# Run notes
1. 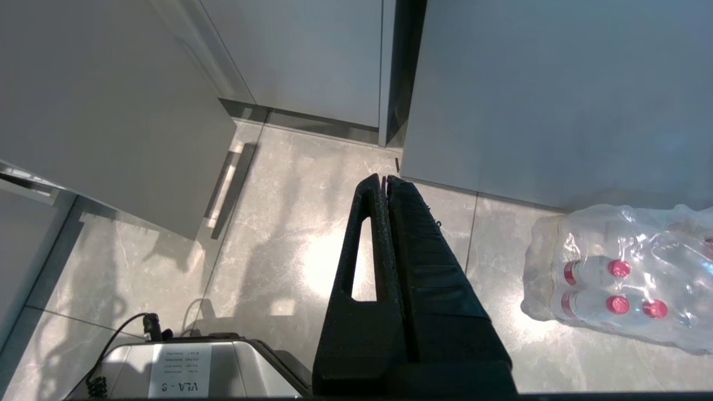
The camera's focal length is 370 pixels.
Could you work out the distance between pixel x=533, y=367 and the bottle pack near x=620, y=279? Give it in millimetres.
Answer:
263
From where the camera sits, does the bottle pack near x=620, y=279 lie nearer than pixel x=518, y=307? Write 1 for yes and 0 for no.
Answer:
1
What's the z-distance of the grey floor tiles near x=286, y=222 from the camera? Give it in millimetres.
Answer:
882
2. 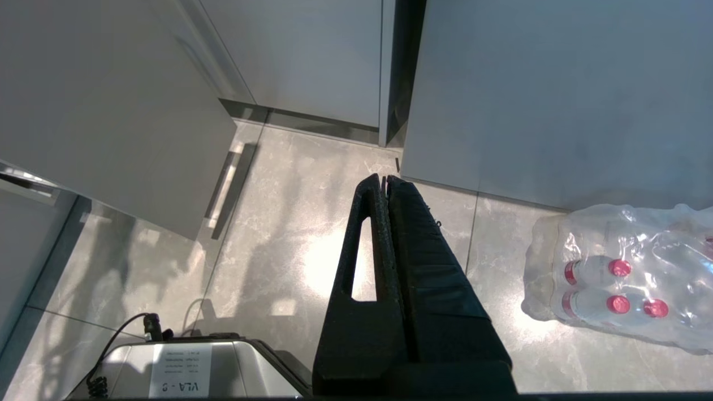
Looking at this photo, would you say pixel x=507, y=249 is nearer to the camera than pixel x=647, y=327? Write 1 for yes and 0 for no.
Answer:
0
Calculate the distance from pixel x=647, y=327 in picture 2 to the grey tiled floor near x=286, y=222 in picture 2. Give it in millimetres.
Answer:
743
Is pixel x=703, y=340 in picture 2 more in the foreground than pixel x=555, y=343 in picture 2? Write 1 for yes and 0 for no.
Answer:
1
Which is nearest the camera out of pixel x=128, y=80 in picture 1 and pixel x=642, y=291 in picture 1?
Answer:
pixel x=128, y=80 in picture 1
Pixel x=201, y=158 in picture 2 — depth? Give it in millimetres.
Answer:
767
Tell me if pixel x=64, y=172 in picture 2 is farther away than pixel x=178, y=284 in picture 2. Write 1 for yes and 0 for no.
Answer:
0
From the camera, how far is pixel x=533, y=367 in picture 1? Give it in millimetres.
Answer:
760
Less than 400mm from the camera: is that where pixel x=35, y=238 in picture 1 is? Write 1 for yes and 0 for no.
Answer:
0
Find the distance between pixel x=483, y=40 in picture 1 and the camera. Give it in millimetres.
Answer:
427
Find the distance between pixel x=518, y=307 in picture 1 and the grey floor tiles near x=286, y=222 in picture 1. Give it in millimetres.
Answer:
570
